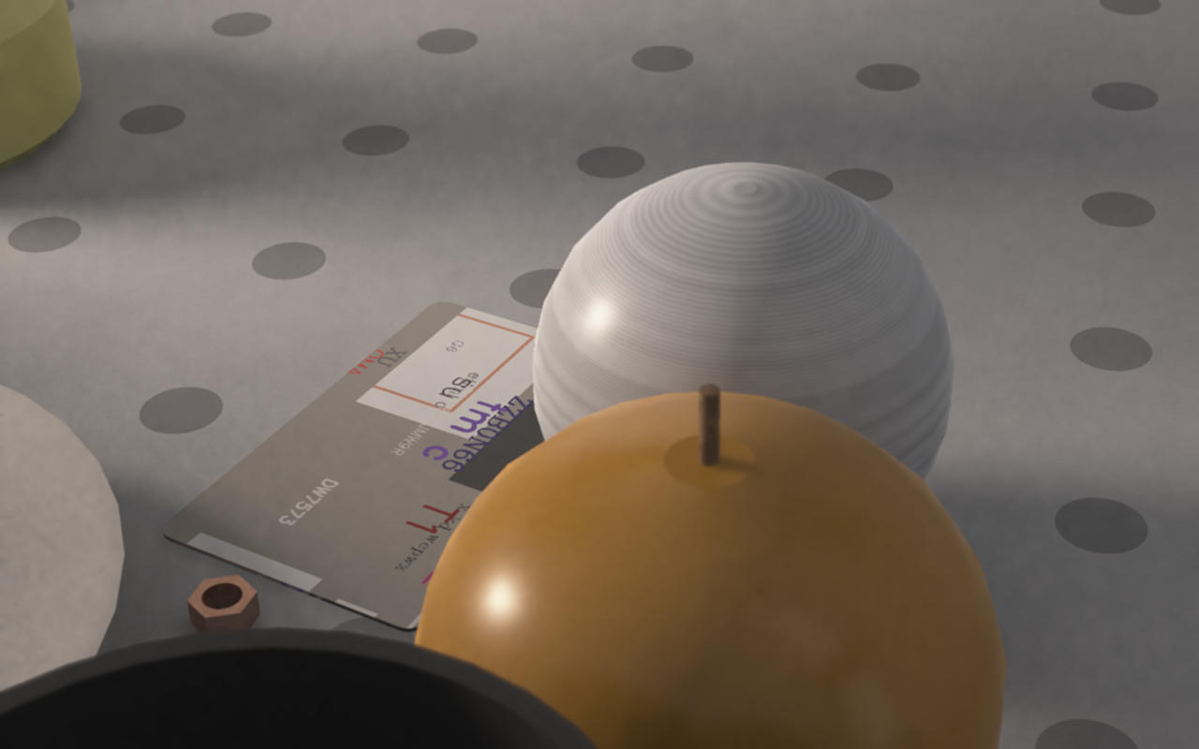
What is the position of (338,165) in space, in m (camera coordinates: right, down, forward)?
(-0.059, -0.047, 0.453)

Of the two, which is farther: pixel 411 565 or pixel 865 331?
pixel 411 565

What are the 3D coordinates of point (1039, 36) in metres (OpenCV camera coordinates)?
(0.110, -0.085, 0.502)

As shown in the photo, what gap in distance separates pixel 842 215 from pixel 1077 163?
16.4 cm

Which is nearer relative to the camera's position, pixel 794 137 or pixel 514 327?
pixel 514 327

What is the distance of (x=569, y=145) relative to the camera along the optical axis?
0.459 m

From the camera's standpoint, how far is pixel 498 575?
237mm

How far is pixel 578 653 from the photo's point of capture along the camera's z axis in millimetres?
226

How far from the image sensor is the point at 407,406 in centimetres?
37.1

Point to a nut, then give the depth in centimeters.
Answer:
(224, 597), 32.5 centimeters

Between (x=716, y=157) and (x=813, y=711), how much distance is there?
0.246 m

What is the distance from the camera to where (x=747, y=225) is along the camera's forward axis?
0.964 ft

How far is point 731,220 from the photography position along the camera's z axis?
295 mm

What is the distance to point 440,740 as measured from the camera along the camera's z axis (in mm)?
203

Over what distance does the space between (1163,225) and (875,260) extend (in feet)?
0.487

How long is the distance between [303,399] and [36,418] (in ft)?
0.176

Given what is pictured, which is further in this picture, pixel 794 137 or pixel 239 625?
pixel 794 137

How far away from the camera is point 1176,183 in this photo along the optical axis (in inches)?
17.21
